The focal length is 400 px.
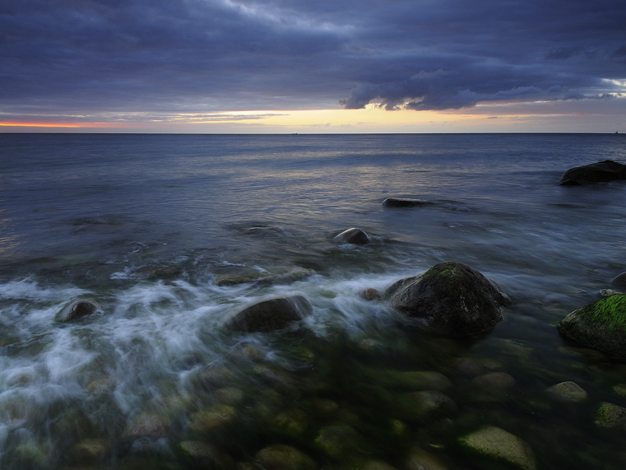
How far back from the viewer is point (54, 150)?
55291mm

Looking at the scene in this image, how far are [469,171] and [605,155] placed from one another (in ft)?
108

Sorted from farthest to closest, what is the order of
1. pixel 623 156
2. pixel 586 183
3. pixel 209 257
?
pixel 623 156
pixel 586 183
pixel 209 257

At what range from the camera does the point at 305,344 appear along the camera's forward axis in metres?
4.93

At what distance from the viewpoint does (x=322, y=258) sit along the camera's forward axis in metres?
8.25

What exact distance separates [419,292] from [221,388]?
2.95 meters

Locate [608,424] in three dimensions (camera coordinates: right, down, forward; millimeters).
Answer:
(2593, 1661, 3471)

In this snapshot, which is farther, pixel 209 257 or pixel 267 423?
pixel 209 257

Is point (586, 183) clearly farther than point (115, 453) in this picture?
Yes

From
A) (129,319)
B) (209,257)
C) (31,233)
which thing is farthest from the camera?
(31,233)

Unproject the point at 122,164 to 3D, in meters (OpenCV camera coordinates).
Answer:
(-16.26, -6.05, 33.91)

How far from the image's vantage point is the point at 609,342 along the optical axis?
4591 millimetres

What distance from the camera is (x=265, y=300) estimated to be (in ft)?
17.7

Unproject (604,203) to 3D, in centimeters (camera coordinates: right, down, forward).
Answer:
(1106, -119, 1501)

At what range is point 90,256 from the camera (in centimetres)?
817

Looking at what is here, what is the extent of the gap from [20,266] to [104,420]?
5.58 m

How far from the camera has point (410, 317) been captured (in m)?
5.52

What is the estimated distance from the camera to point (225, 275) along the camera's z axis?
718cm

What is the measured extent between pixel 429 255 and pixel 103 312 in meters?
6.28

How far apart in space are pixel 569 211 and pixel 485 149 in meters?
60.3

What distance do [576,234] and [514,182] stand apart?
13.8 m

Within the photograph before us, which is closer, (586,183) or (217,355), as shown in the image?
(217,355)

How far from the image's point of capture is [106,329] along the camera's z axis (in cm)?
517
